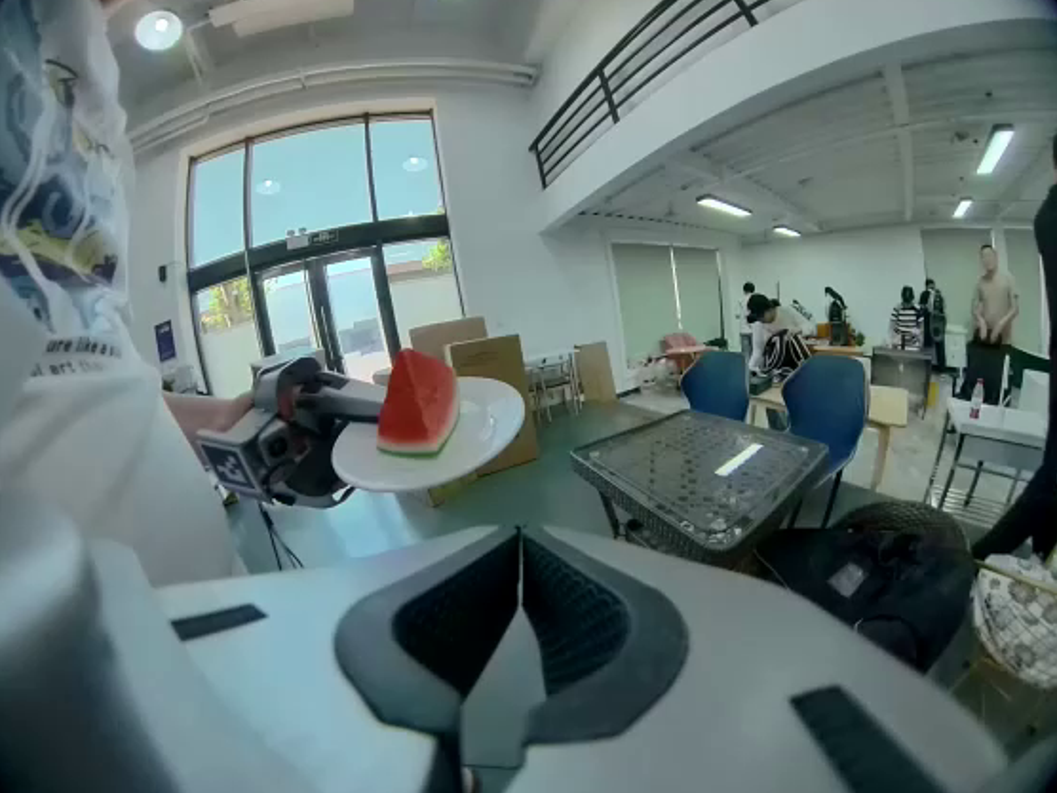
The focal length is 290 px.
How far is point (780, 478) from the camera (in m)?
0.588
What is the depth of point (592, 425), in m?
3.135
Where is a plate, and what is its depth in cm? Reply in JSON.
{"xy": [474, 436], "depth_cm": 19.4}
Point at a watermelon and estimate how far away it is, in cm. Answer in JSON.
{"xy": [421, 404], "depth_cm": 18.6}
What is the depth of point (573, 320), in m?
4.077
